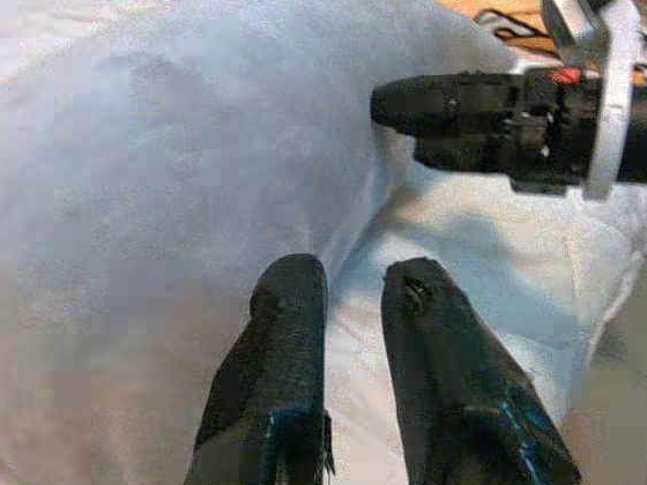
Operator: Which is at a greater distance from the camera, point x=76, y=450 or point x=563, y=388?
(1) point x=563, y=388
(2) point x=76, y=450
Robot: (1)
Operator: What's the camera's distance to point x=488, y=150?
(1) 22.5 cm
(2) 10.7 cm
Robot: (1)
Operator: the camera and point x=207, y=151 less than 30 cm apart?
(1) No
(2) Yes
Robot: (2)
